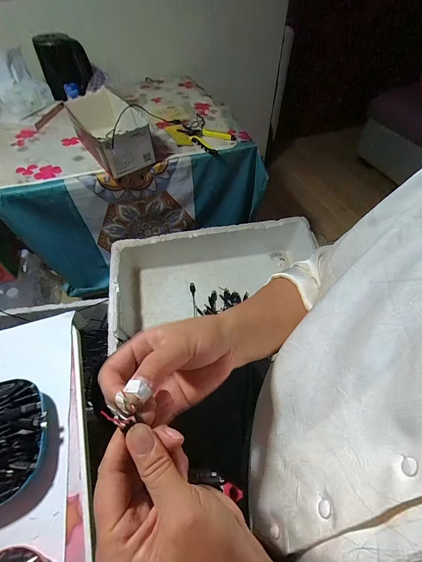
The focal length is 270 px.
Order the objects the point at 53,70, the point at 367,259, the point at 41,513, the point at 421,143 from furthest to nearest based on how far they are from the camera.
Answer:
the point at 421,143, the point at 53,70, the point at 41,513, the point at 367,259

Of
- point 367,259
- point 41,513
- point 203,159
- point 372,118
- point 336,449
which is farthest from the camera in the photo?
point 372,118

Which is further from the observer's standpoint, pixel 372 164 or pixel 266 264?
pixel 372 164

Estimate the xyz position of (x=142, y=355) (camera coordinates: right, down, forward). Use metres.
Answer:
(-0.059, 0.064, 0.232)

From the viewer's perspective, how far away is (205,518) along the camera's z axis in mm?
155

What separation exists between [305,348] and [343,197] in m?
1.299

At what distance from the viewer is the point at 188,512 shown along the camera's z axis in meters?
0.154

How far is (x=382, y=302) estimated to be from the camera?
0.213 m

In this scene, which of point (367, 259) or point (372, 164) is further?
point (372, 164)

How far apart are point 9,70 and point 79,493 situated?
101.8 cm

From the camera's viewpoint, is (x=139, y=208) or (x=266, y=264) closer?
(x=139, y=208)

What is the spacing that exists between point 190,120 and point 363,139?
3.409 ft

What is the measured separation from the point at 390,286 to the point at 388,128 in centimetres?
152.7

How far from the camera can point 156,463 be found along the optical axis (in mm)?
171

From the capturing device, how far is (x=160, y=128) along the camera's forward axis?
0.770 meters

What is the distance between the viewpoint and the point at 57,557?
28.0cm

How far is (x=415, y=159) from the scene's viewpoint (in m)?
1.471

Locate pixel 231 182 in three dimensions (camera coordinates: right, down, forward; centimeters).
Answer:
(6.0, -29.3, 79.8)

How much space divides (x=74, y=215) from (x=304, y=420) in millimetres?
736

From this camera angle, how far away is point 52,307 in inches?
31.05

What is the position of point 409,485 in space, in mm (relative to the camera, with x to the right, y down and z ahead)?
(120, 123, 162)

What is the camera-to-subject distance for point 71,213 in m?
0.724

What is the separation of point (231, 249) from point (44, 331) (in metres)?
0.582
